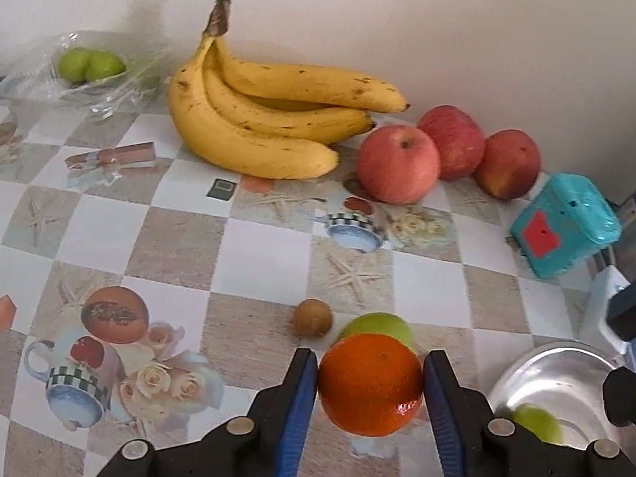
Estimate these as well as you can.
Q1. need width of the small brown fruit seen at (312, 320)
A1. 25 millimeters

Q2. ok so the small brown fruit seen at (312, 320) and the round orange seen at (371, 381), which one is further away from the camera in this shot
A2. the small brown fruit

Q3. How far back from the lens is the wide steel bowl seen at (559, 378)?
A3. 268 millimeters

